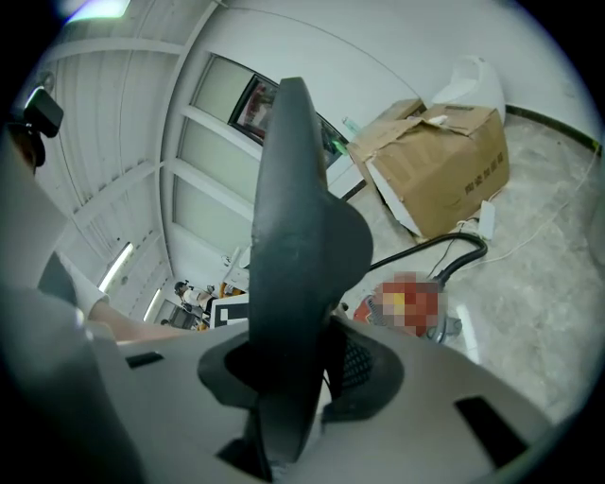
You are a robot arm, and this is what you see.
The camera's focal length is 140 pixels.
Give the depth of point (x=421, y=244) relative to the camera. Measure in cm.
74.7 cm

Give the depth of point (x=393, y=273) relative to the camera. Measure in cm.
83.8 cm

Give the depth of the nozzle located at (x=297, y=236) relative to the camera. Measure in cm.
4.9 cm

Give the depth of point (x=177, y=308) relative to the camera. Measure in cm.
340.1 cm

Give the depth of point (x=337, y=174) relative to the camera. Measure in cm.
161.7 cm

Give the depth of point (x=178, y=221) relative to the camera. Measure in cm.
263.8 cm

